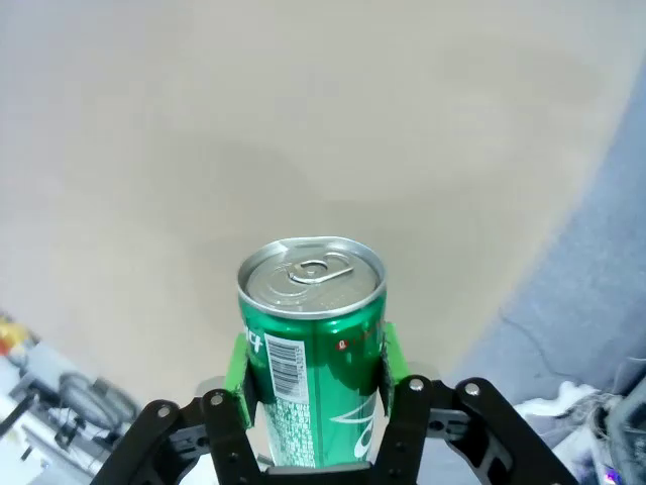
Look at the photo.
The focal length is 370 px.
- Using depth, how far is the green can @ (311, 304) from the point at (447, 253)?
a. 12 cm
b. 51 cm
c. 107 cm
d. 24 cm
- a
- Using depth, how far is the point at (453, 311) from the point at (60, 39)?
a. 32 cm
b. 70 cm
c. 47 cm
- a
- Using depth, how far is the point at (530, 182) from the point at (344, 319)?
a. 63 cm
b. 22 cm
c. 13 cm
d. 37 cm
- c
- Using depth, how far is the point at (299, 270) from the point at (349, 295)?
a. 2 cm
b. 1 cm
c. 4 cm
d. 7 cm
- a
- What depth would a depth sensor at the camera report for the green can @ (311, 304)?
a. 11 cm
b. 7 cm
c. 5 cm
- a
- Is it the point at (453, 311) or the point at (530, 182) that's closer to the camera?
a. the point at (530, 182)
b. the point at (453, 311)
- a
